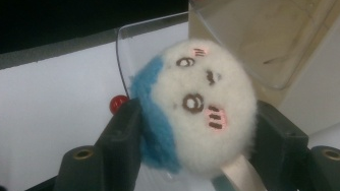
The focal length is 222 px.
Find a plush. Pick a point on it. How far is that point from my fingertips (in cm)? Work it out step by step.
Where the fingertips would meet: at (192, 112), depth ~ 11.2 cm
Plush: at (199, 119), depth ~ 7.2 cm
Ahead = object depth - fingertip depth = 7.2 - 11.2 = -4.0 cm
Right of the fingertips ~ -0.1 cm
Down from the fingertips ~ 0.0 cm
Distance = sqrt(ahead**2 + right**2 + down**2) = sqrt((-4.0)**2 + (-0.1)**2 + 0.0**2) = 4.0 cm
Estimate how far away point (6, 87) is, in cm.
25.9
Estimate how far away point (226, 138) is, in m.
0.071
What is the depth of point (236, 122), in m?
0.073
